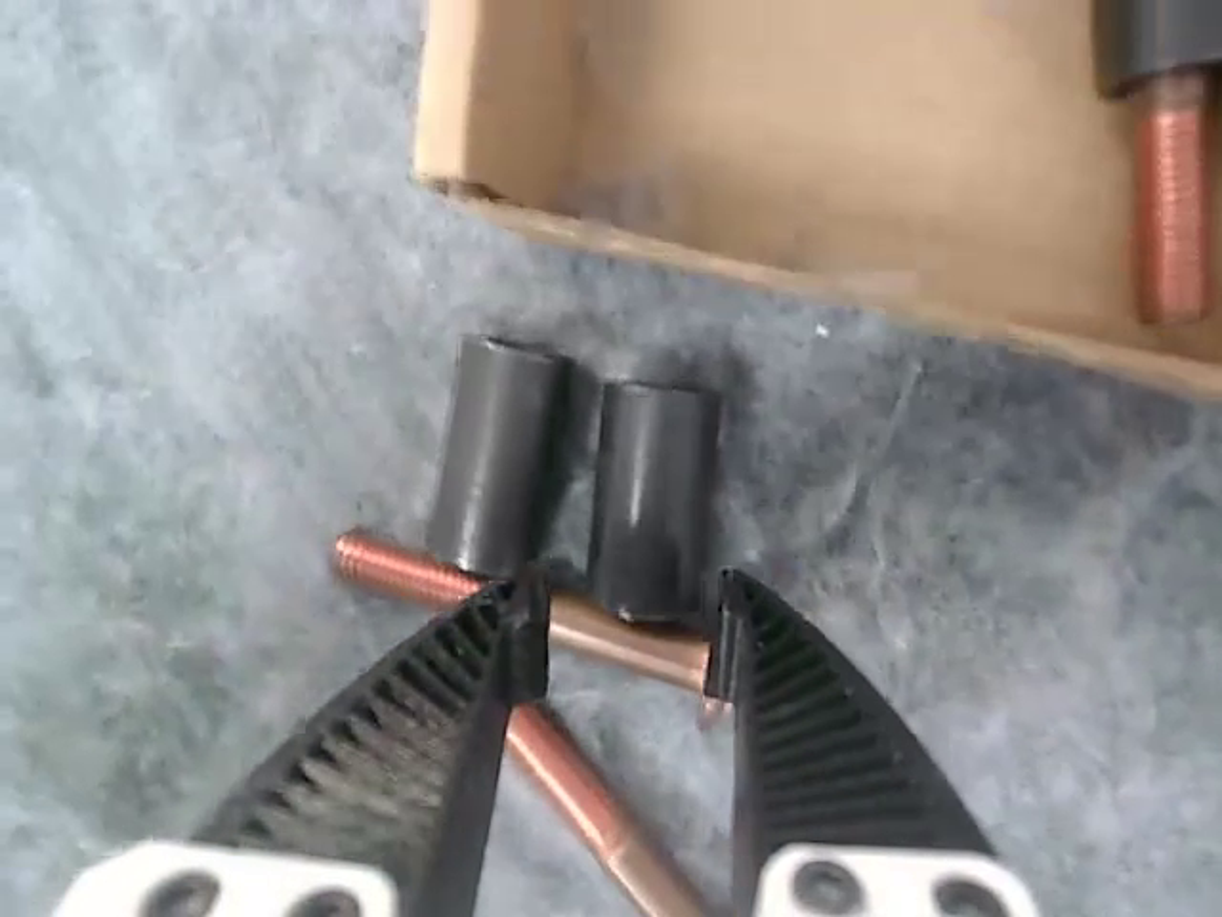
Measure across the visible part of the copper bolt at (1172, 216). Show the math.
Real size ≈ 3.5 cm
Edges: (1171, 73), (1174, 321)
Size in pixels = sqrt((1174 - 1171)^2 + (321 - 73)^2) = 248 px
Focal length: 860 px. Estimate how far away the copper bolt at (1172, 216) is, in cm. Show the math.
Depth = focal length * real size / size in pixels = 860 * 3.5 / 248 = 12.1 cm
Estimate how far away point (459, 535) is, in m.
0.150
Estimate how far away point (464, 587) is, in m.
0.156
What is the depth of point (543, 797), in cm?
16.3
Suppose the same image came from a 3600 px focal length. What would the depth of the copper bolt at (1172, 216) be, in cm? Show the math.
Depth = focal length * real size / size in pixels = 3600 * 3.5 / 248 = 50.8 cm
